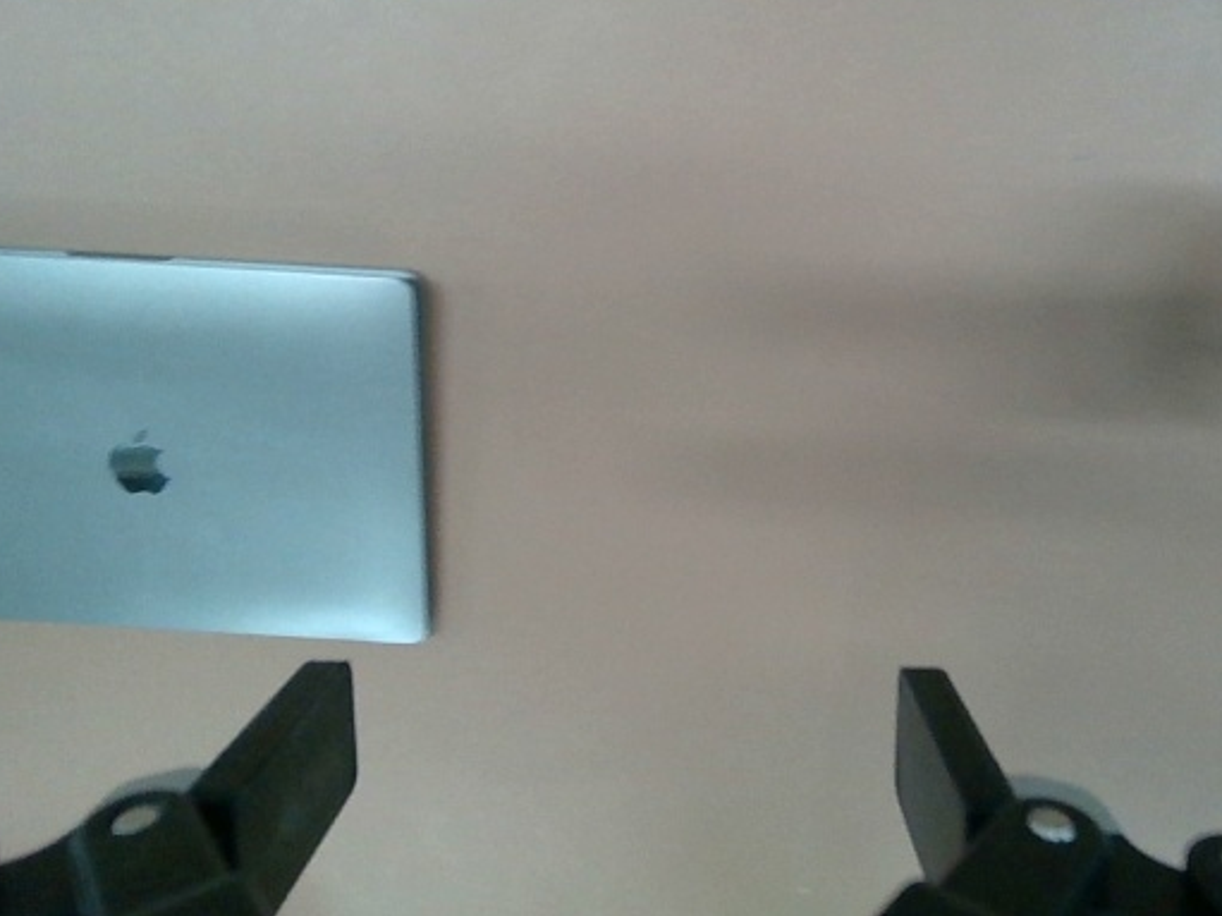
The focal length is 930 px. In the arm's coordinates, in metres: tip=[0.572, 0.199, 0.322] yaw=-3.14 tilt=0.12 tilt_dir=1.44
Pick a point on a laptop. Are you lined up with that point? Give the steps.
Laptop: pixel (175, 443)
Spot straight below the gripper: (676, 321)
Error right in the picture ~ -0.266 m
Error up in the picture ~ -0.062 m
Picture right, in the arm's axes = (cos(yaw), sin(yaw)) = (cos(-3.14), sin(-3.14)) = (-1.000, -0.002)
Picture up, in the arm's axes = (-sin(yaw), cos(yaw)) = (0.002, -1.000)
Move = error right * picture right + error up * picture up = -0.266 * (-1.000, -0.002) + (-0.062) * (0.002, -1.000) = (0.266, 0.063) m
Target = tip + move = (0.572, 0.199) + (0.266, 0.063) = (0.838, 0.262) m
Length of the move = sqrt(0.266**2 + 0.063**2) = 0.273 m
Lined up (within 0.02 m)? 0.273 >= 0.02, so no
